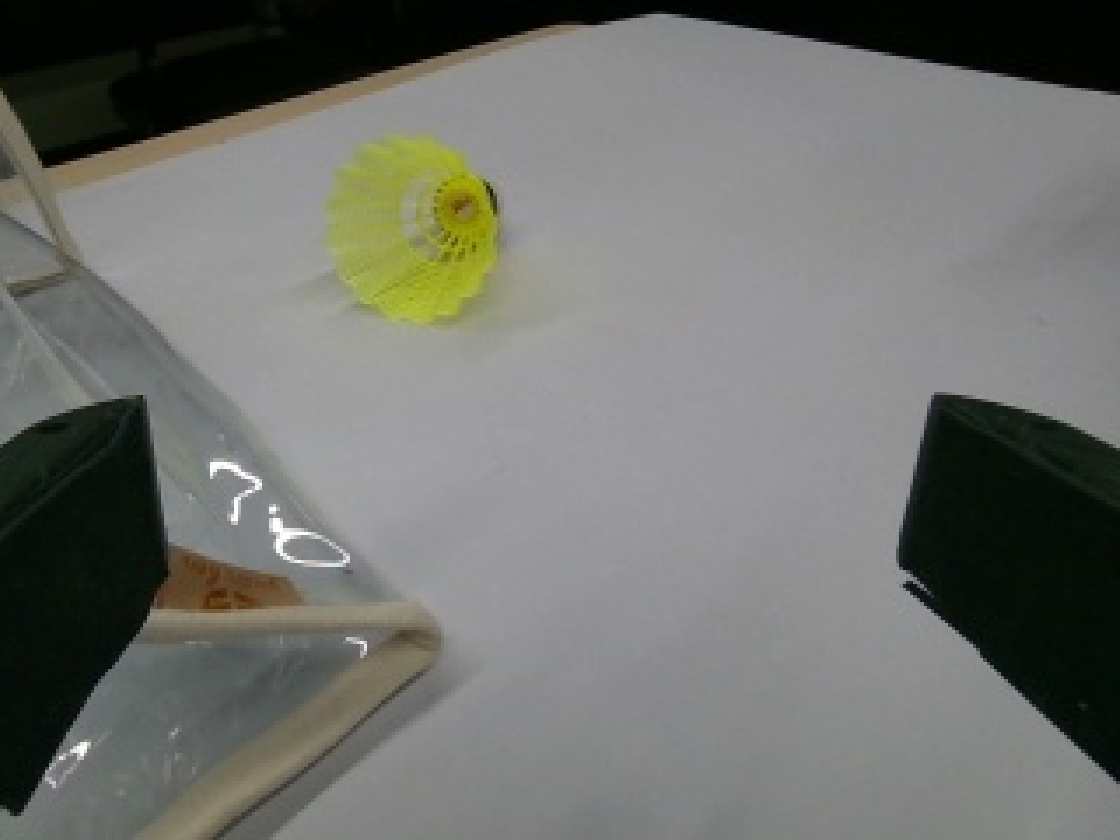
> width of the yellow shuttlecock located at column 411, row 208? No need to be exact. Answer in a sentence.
The width of the yellow shuttlecock located at column 411, row 208 is 6 centimetres.
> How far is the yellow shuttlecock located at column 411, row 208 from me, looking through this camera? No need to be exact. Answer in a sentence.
The distance from the camera to the yellow shuttlecock located at column 411, row 208 is 28 centimetres.
